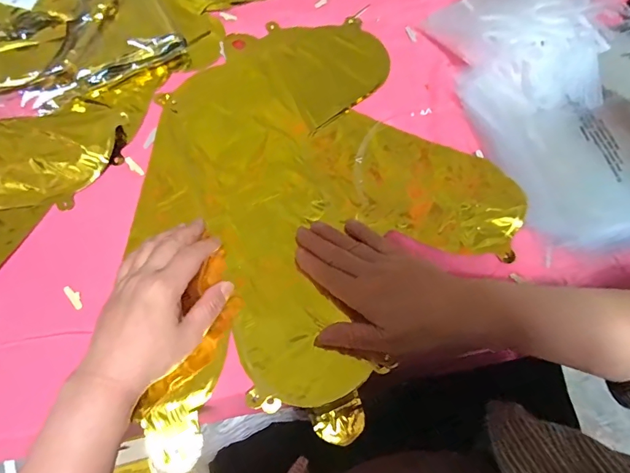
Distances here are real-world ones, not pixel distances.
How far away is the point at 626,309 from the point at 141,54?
1.681 feet

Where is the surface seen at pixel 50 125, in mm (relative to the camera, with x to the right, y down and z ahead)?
(-271, -112, 406)

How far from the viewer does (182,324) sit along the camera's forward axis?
11.87 inches

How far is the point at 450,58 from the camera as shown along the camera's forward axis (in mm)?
473

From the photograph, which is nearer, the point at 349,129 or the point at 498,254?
the point at 498,254

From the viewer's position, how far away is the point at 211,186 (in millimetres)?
412

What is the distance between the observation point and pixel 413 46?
1.616ft

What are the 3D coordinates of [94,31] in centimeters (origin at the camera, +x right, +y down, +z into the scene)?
(-24.9, -22.9, 45.7)

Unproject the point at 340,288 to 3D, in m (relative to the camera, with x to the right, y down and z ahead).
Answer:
(0.020, 0.044, 0.342)

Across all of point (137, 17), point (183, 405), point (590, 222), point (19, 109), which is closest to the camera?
point (183, 405)

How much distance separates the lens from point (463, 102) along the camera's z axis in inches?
17.96

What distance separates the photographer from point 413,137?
0.432 metres

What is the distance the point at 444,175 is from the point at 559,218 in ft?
0.343

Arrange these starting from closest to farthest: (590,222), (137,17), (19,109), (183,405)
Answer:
(183,405) < (590,222) < (19,109) < (137,17)

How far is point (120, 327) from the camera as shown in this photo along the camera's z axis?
0.284 meters

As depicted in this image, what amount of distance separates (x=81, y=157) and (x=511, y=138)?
42.1cm

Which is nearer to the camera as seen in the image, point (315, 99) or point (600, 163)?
point (600, 163)

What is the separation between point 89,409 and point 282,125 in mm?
317

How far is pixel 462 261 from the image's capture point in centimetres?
37.0

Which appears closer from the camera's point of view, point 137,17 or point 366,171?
point 366,171

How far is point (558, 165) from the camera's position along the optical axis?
0.382 metres

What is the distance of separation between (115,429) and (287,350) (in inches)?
5.33

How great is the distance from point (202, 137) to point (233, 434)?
1.111 ft
